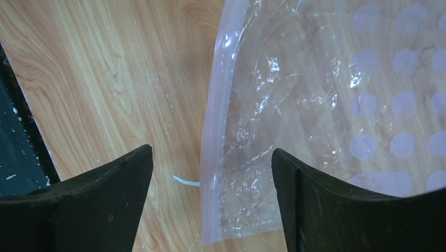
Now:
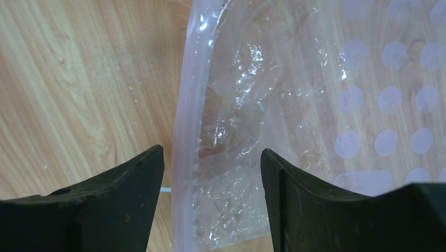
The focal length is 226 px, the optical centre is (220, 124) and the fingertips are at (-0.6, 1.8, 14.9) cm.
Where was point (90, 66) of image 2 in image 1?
[135, 78]
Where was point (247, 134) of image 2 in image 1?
[266, 135]
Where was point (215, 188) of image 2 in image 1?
[237, 182]
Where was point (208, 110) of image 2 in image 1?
[232, 113]
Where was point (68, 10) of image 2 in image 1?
[121, 35]
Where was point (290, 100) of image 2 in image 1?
[305, 104]
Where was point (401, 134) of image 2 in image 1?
[417, 136]
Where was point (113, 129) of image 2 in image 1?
[152, 130]
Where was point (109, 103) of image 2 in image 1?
[149, 108]
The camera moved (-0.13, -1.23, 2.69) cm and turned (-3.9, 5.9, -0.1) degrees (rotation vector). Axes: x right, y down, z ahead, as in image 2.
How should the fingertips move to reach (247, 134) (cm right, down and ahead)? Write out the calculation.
In image 1: (266, 135)
Lens distortion: small
Corrected for the turn = (266, 135) rotated by (3.9, -5.9, 0.1) degrees = (242, 120)
Shift in y = 120 - 134 = -14 px
Pixels from centre = 120 - 124 = -4 px
Depth = (focal length * move down - pixels from centre * move ahead) / shift = (226 * (-1.23) - (-4) * 2.69) / (-14) = (-277.98 - (-10.76)) / (-14) = -267.22 / (-14) = 19.1 cm
Right of the camera = (x - centre x) * depth / focal length = (247 - 220) * 19.1 / 226 = 2.3 cm
Down from the camera = (y - centre y) * depth / focal length = (134 - 124) * 19.1 / 226 = 0.8 cm
From the fingertips = (right, down, depth) - fingertips = (2.3, 0.8, 19.1) - (-0.6, 1.8, 14.9) = (2.9, -1.0, 4.2) cm
If I closed now, would that point be between the fingertips? no
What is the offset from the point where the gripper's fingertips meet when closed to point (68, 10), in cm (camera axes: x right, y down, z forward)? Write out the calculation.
In image 1: (121, 35)
Lens distortion: small
Corrected for the turn = (121, 35) rotated by (3.9, -5.9, 0.1) degrees = (88, 11)
Shift in x = 88 - 68 = 20 px
Pixels from centre = 88 - 220 = -132 px
Depth = (focal length * move right - pixels from centre * move ahead) / shift = (226 * (-0.13) - (-132) * 2.69) / 20 = (-29.38 - (-355.08)) / 20 = 325.7 / 20 = 16.3 cm
Right of the camera: about -11.1 cm
Down from the camera: about -8.3 cm
From the fingertips = (right, down, depth) - fingertips = (-11.1, -8.3, 16.3) - (-0.6, 1.8, 14.9) = (-10.5, -10.1, 1.4) cm
If I closed now, would that point be between the fingertips? no
